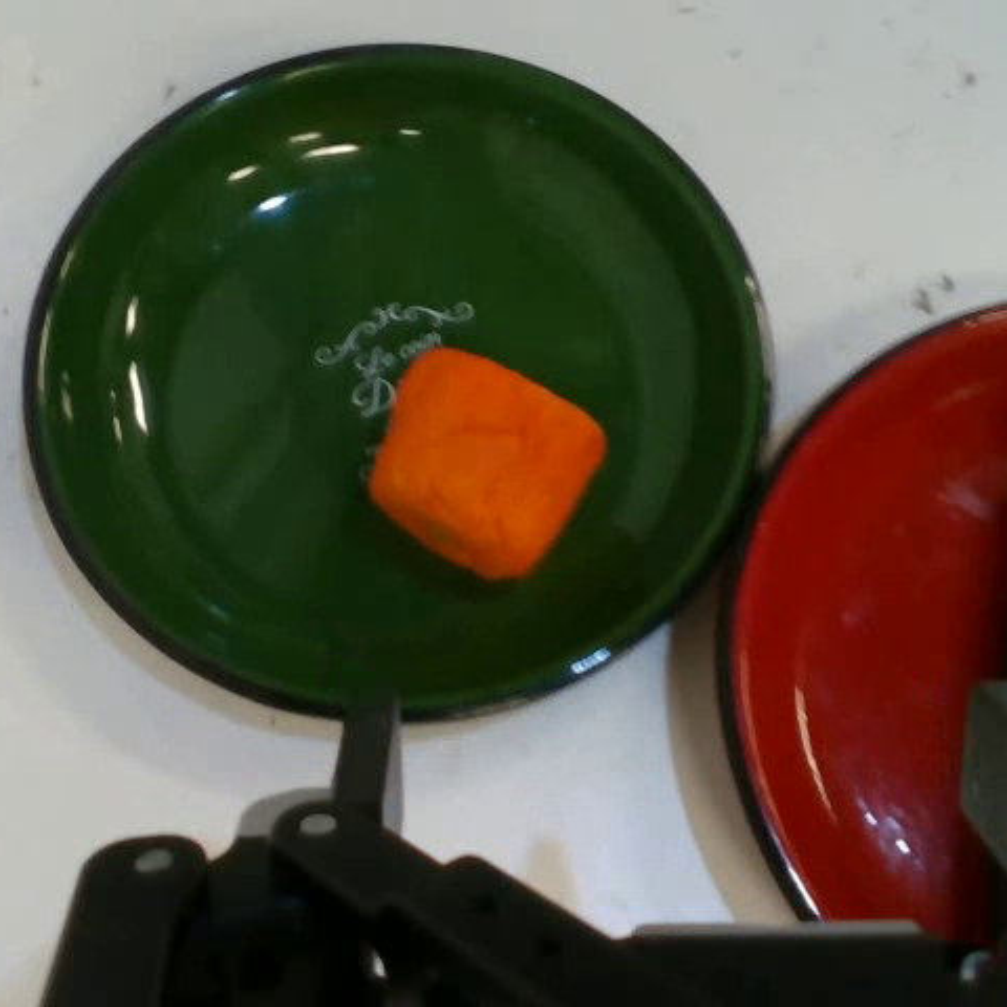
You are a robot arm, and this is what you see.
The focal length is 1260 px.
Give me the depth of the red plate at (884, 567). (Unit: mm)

approx. 389 mm

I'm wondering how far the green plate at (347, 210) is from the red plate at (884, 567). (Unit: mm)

approx. 207 mm

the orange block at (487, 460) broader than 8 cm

no

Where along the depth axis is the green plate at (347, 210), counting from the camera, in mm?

approx. 424 mm

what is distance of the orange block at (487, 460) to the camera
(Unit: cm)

approx. 34.3 cm

